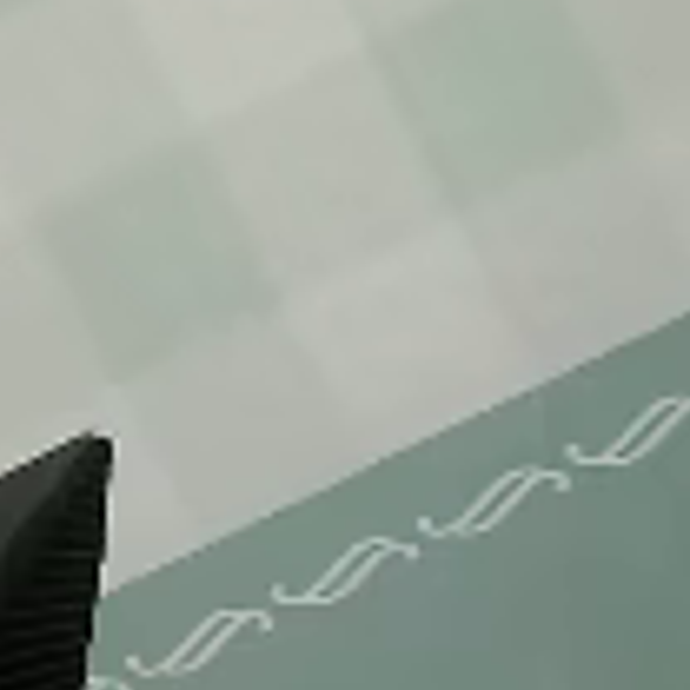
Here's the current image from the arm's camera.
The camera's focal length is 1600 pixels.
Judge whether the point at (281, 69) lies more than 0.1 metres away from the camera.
yep

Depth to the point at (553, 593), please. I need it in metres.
0.334 metres

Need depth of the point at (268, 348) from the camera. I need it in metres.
0.330 metres

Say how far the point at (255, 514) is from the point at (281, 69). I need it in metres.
0.093 metres

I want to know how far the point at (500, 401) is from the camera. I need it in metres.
0.327 metres

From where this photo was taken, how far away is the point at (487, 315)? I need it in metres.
0.324 metres

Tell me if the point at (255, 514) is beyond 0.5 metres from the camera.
nope

